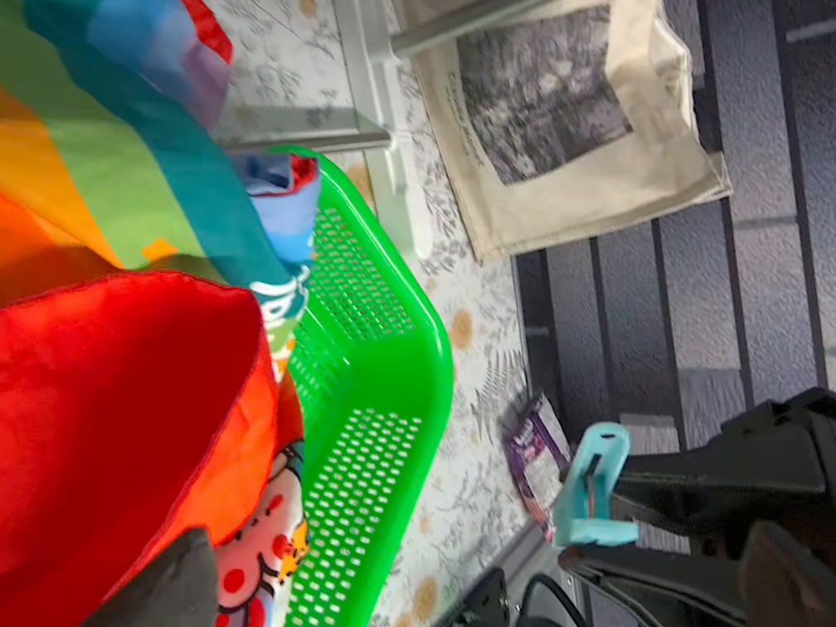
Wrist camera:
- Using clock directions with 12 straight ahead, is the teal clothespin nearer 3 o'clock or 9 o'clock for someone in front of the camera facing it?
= 9 o'clock
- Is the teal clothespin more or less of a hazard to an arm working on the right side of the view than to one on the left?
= more
